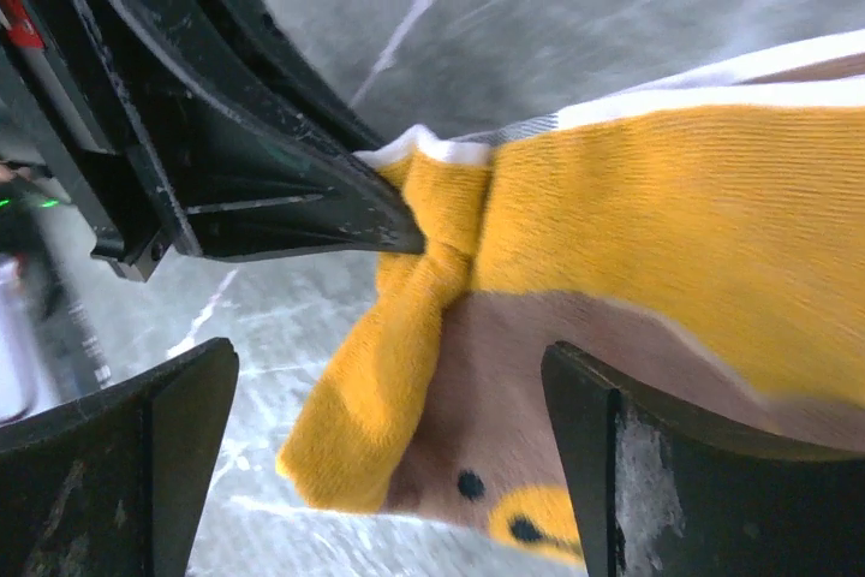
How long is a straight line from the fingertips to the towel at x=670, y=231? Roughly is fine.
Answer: About 8 centimeters
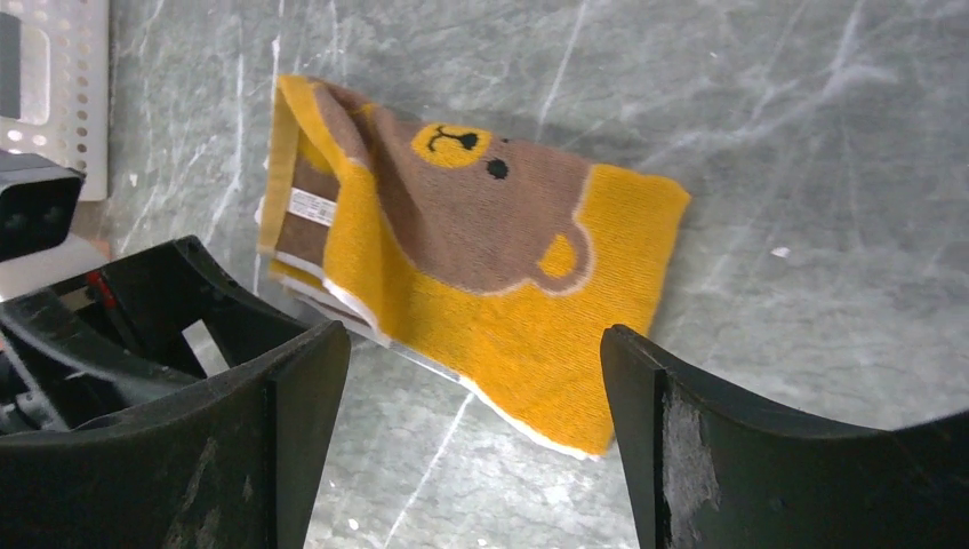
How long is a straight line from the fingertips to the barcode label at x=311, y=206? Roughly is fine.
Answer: About 20 centimeters
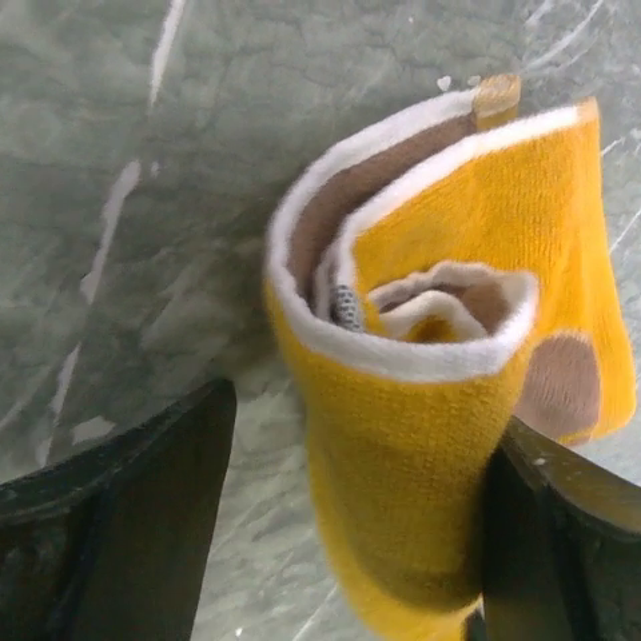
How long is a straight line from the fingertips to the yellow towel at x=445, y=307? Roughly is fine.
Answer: About 4 centimeters
